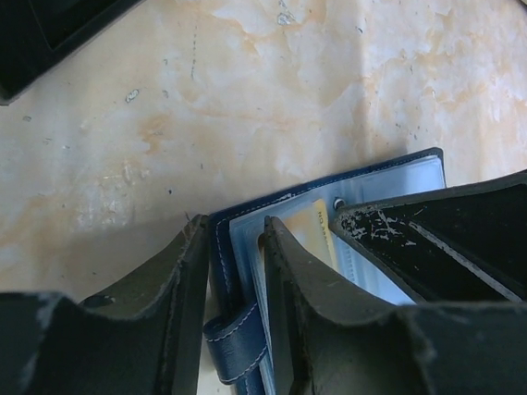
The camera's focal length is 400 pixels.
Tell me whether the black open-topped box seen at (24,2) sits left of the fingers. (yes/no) yes
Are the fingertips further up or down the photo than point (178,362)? up
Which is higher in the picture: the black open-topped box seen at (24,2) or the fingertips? the black open-topped box seen at (24,2)
